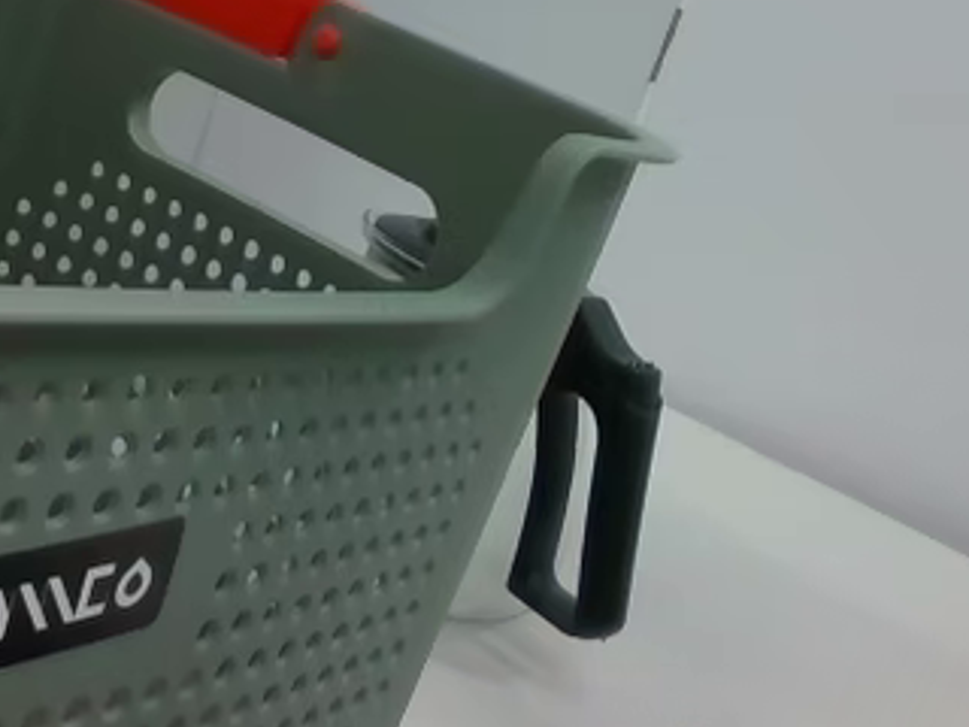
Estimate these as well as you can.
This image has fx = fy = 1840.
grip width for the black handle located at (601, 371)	3.8 centimeters
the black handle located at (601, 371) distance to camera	58.6 centimeters
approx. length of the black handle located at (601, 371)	10.4 centimeters
